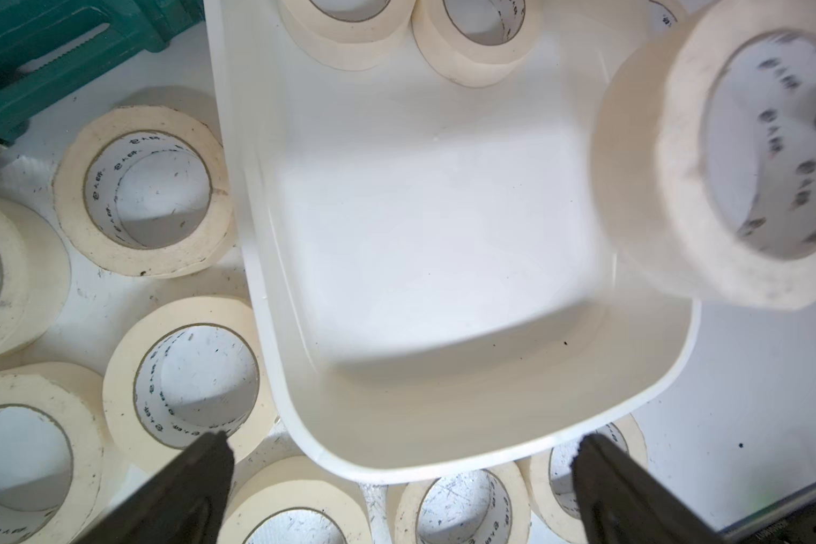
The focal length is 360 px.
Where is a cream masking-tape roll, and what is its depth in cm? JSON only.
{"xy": [143, 147], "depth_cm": 27.4}
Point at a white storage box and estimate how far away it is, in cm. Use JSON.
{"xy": [461, 328], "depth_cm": 32.5}
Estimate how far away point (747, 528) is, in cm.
37.1
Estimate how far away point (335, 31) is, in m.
0.287
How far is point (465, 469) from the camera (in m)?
0.228
